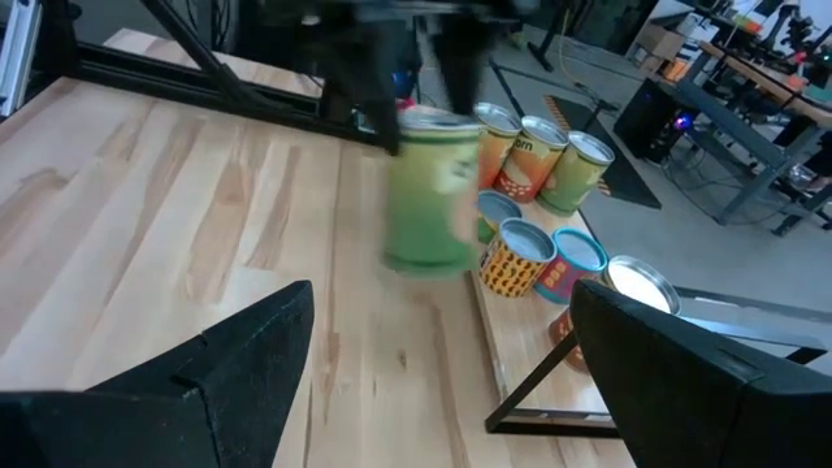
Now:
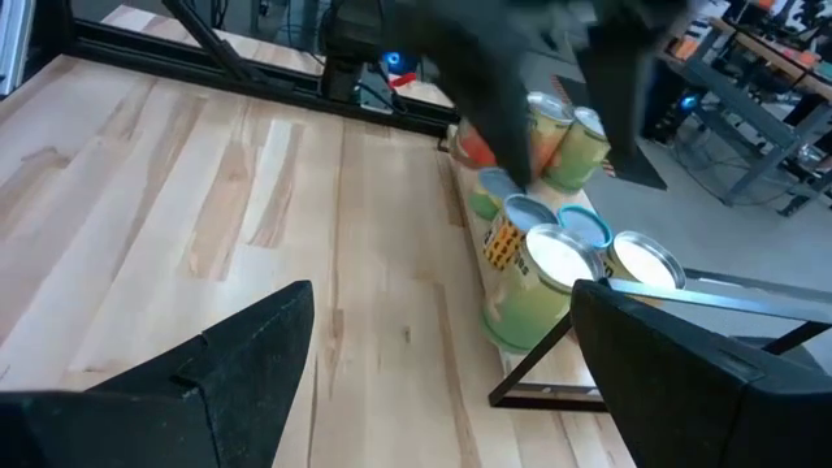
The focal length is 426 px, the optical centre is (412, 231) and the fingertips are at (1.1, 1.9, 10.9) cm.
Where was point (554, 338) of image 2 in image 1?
[554, 360]
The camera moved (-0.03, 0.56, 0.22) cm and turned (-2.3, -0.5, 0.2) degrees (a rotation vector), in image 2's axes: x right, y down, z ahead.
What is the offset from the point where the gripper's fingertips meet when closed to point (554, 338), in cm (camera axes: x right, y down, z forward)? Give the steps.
Same point in image 1: (554, 360)
Lens distortion: small
With the camera's turn undone = (554, 360) rotated by (2.3, 0.5, -0.2) degrees = (557, 341)
Parallax in x = 557 − 554 = 3 px, too small to triangulate
Depth ≈ 30.6 cm
Right of the camera ≈ 10.3 cm
Down from the camera ≈ 7.8 cm
From the fingertips = (right, down, depth) − fingertips = (10.3, 7.8, 30.6) − (1.1, 1.9, 10.9) = (9.2, 5.9, 19.7) cm
Between the fingers? no
